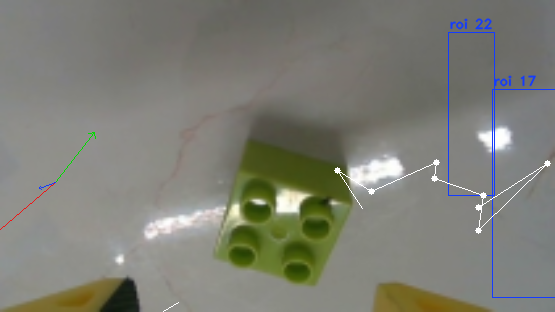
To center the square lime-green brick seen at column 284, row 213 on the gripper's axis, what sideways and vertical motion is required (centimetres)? 0.8 to the right and 0.4 up
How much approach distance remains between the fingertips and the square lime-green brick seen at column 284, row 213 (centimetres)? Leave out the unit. 2.6
